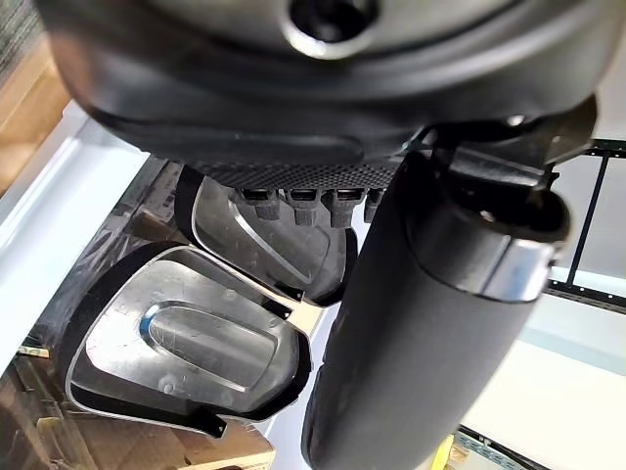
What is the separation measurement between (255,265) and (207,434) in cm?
17.1

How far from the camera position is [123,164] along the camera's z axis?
0.576 feet

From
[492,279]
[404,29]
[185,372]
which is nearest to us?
[404,29]

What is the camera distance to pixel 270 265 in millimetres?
348

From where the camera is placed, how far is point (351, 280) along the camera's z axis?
0.283 ft

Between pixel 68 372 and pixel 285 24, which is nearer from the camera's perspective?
pixel 285 24

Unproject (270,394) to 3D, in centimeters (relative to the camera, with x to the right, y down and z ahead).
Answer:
(-7.9, 19.8, 40.2)

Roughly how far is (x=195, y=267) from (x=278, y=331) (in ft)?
0.50

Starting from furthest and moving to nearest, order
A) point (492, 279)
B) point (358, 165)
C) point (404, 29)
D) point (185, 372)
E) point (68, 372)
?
point (185, 372) → point (68, 372) → point (358, 165) → point (492, 279) → point (404, 29)

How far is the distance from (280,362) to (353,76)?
407 mm

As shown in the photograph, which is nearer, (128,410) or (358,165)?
(358,165)

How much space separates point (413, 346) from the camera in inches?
2.84

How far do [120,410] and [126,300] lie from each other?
8.9 centimetres

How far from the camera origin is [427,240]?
0.206ft

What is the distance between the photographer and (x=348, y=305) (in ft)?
0.28

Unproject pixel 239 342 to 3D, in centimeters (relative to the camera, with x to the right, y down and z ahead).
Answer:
(-10.2, 10.7, 33.8)

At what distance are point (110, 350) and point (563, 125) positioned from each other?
1.035 feet

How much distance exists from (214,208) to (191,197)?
0.081 ft

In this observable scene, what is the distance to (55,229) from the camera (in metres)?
0.17

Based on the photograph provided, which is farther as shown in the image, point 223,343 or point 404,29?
point 223,343

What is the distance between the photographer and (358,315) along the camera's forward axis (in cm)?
8.0

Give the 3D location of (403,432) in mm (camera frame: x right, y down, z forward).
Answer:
(22, 53, 86)

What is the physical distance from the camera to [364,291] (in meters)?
0.08
